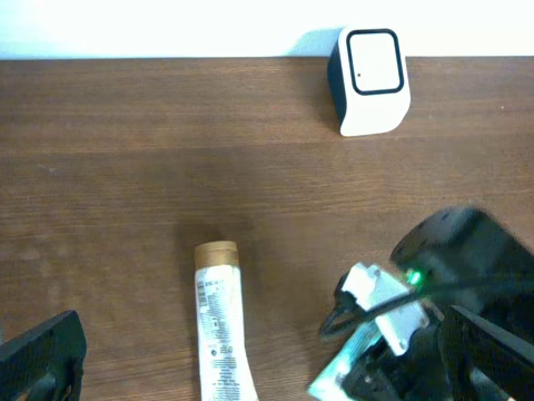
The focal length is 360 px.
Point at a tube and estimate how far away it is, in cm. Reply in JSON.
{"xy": [225, 373], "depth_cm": 34.9}
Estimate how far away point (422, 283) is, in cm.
22.8
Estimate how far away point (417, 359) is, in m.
0.275
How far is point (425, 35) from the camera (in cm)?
53.9
